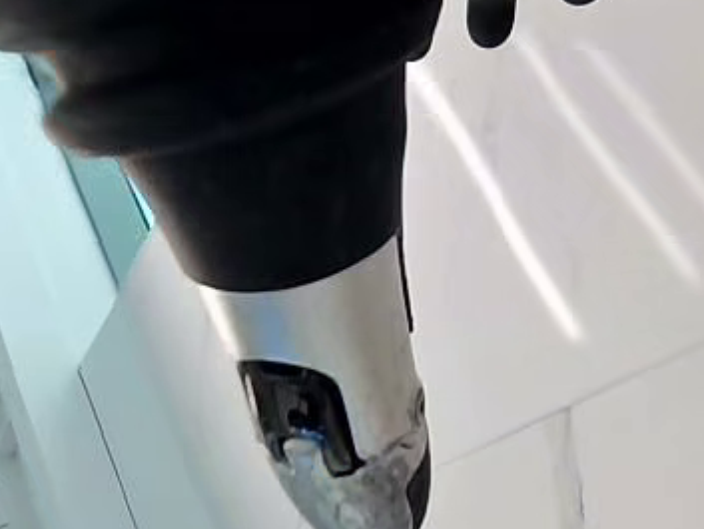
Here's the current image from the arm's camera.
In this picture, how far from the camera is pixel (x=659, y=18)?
0.622 meters
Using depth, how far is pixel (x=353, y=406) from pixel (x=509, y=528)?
0.864 meters
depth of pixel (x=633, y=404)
0.698 meters
